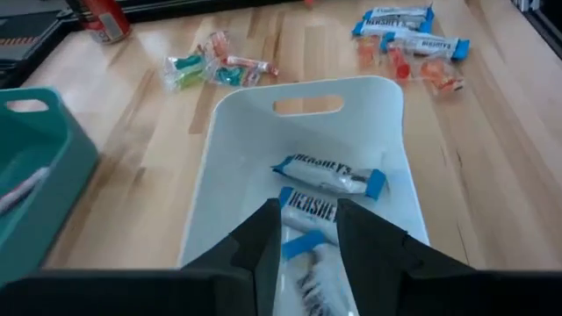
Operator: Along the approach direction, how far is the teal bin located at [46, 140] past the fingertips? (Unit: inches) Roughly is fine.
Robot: Roughly 9 in
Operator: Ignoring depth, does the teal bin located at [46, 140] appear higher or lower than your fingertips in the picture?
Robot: Higher
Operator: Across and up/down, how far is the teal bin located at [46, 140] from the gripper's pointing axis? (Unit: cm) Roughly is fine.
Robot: Left 29 cm and down 4 cm
